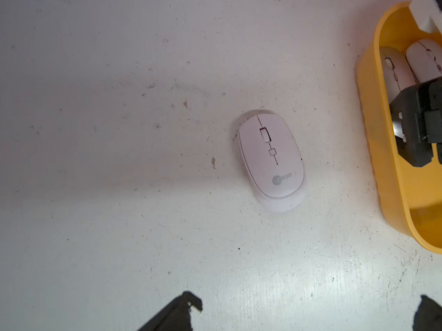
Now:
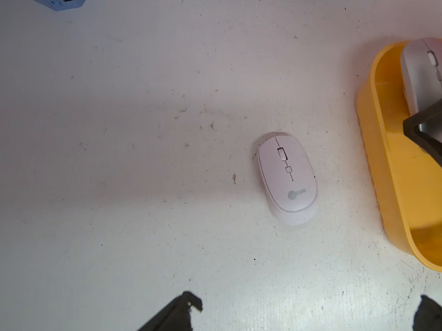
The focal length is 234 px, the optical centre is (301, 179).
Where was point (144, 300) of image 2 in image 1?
[120, 296]
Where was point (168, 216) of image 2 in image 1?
[141, 205]
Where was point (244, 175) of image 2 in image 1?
[224, 159]
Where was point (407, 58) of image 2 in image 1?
moved
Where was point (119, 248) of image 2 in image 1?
[88, 242]
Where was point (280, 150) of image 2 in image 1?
[263, 130]
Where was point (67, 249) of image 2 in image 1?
[28, 245]
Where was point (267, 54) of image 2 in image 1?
[246, 19]
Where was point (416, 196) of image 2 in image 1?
[410, 177]
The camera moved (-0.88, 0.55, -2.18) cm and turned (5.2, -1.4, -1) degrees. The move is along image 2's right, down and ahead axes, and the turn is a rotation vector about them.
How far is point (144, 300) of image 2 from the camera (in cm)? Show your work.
In image 1: (120, 296)
Lens distortion: small, but non-square pixels can throw off triangulation
Depth: about 23.8 cm
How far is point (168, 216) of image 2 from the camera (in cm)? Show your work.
In image 1: (141, 205)
Lens distortion: small
Corrected for the turn = (141, 205) rotated by (-5.2, 1.4, 1) degrees = (147, 223)
Shift in x = 147 - 168 = -21 px
Pixels from centre = 147 - 301 = -154 px
Depth = (focal length * move right - pixels from centre * move ahead) / shift = (234 * (-0.88) - (-154) * (-2.18)) / (-21) = (-205.92 - 335.72) / (-21) = -541.64 / (-21) = 25.8 cm
